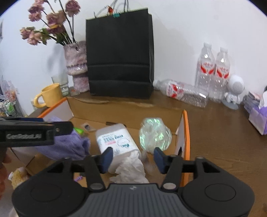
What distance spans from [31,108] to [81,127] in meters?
1.274

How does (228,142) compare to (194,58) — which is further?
(194,58)

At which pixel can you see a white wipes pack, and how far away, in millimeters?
(117, 140), 218 millimeters

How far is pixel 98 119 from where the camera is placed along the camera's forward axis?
335 millimetres

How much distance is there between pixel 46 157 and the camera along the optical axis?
232mm

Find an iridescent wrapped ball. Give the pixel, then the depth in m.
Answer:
(154,133), 0.218 m

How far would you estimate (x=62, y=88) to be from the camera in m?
0.513

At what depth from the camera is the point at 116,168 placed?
0.195 meters

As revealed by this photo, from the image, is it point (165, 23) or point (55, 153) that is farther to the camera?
point (165, 23)

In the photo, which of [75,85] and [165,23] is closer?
[165,23]

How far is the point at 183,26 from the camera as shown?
0.348m

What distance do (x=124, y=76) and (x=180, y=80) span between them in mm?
241

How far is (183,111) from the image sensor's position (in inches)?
9.59

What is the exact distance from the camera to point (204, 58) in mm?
360

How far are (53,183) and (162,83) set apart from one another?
18.26 inches

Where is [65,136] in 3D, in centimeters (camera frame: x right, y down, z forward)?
(-13.6, 3.3, 22.0)

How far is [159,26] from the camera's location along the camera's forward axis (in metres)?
0.378

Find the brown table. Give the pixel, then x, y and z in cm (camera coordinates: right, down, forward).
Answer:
[225, 138], at (24.2, 4.9, 26.1)

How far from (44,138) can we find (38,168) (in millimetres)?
186

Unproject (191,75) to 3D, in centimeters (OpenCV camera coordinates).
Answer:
(24.2, -18.8, 45.6)
